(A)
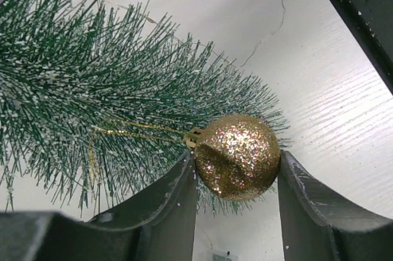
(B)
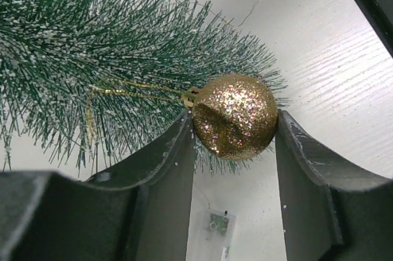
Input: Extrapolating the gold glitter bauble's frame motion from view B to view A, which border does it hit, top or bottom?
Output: Bottom.
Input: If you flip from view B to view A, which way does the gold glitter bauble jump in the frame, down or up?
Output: Down.
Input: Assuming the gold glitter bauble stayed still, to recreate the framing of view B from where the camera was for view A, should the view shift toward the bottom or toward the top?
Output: Toward the bottom.
